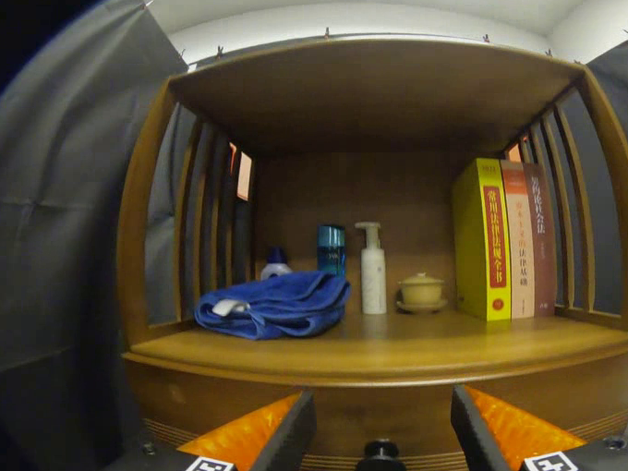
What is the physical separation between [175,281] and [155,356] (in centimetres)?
14.3

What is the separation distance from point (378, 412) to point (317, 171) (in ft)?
1.84

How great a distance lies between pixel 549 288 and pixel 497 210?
16.1 centimetres

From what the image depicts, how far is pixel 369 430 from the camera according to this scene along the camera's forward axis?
0.638 feet

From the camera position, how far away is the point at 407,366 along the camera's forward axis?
214 mm

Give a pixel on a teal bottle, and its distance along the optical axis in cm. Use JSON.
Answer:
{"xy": [330, 249], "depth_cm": 53.8}

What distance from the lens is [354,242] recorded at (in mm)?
601

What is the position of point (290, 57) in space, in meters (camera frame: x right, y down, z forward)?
(-0.048, -0.264, 0.327)

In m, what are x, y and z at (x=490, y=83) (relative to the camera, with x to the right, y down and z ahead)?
(0.231, -0.268, 0.332)

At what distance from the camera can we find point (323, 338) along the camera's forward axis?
0.33m

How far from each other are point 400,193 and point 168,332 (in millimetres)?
510

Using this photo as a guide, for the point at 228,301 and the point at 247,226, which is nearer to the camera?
the point at 228,301

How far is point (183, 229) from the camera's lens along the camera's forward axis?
411 millimetres

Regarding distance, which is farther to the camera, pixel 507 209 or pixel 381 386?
pixel 507 209

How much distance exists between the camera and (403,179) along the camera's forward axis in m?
0.61

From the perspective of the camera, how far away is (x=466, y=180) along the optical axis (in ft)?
1.52

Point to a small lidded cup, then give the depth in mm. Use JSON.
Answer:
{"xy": [422, 291], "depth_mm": 467}

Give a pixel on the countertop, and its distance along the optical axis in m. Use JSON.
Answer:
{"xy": [394, 345], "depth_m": 0.282}

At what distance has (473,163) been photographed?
1.407ft

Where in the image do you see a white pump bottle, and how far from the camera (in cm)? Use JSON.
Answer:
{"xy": [372, 271], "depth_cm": 54.0}

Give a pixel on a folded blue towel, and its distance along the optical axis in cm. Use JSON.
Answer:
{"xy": [274, 305], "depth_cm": 35.2}

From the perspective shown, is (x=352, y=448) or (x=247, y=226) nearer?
(x=352, y=448)
